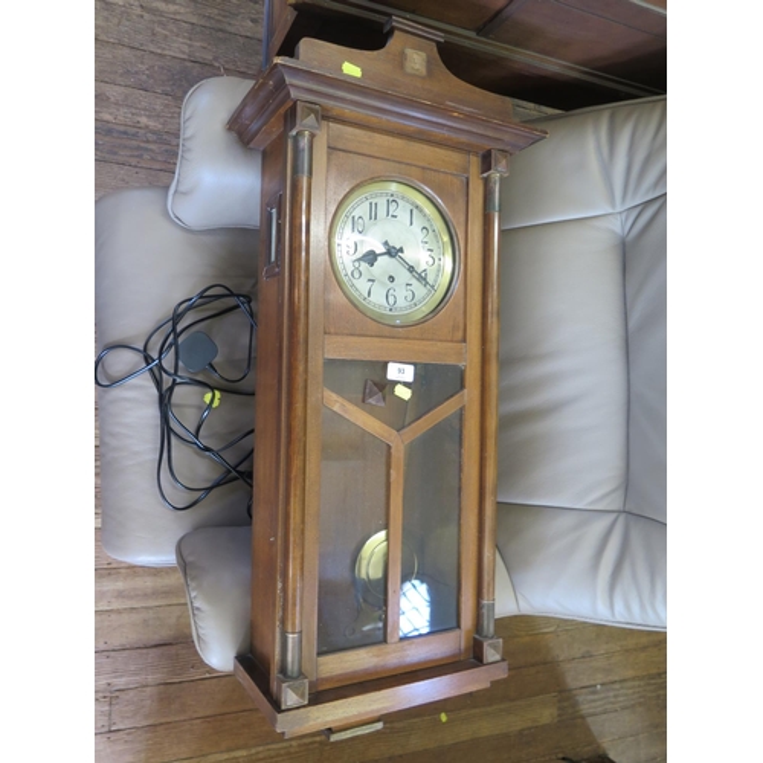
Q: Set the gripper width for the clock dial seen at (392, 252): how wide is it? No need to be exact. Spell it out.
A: seven inches
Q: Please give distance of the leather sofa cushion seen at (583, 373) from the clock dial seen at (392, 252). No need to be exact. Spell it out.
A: fifteen inches
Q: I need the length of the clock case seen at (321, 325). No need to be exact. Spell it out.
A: thirty-three inches
